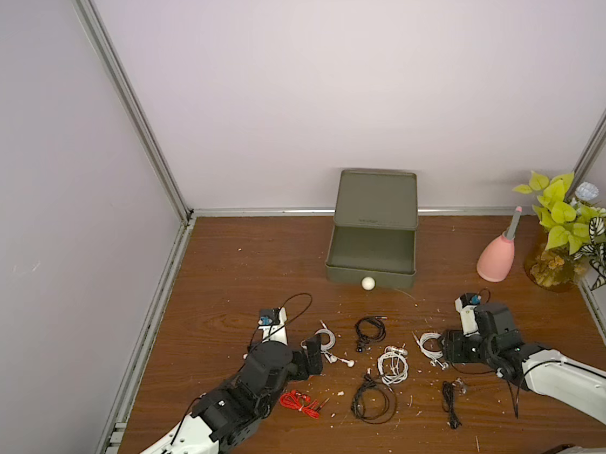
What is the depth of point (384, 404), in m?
0.849
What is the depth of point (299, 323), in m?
0.997
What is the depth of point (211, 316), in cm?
101.4
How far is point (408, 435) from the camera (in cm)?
82.2
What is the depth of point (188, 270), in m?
1.112
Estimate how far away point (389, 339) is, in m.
0.961
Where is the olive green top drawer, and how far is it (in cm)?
(372, 246), 94.7 cm
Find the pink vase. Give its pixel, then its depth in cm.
(495, 261), 102.9 cm
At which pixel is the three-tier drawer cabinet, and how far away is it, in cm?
(374, 208), 95.5 cm
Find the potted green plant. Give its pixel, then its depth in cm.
(579, 238), 85.0 cm
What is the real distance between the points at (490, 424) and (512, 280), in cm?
40.3
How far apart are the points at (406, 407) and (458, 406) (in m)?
0.116
